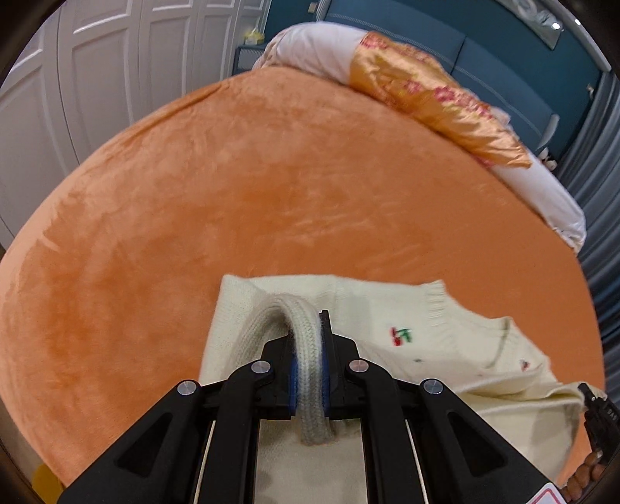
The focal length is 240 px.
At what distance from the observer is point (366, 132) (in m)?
0.45

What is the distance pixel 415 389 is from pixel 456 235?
0.34 m

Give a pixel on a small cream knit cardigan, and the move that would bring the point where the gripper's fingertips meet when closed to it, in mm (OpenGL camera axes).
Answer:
[446, 348], offset (134, -52, -68)

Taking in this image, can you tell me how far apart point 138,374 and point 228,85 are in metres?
0.62

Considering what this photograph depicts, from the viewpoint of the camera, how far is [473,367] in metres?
0.19

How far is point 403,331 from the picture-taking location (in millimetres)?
195

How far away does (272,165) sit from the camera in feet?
0.99

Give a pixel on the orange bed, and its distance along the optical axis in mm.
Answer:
[232,218], 236 mm

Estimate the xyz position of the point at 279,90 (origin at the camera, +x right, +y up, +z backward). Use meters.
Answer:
(-0.081, 0.434, -0.495)

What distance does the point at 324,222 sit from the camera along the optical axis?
268 mm

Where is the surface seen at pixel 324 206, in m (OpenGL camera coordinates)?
(0.017, 0.065, -0.283)

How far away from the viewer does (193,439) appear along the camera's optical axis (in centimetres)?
4.7

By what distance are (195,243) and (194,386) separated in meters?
0.17

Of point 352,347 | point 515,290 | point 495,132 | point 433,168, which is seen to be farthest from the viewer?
point 495,132

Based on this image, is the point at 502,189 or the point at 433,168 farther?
the point at 502,189

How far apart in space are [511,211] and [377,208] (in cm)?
51.6

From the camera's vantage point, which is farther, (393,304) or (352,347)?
(393,304)

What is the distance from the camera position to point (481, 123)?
0.55m

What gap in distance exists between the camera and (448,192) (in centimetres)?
40.2

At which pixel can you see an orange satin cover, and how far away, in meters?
(438, 100), 0.568 meters
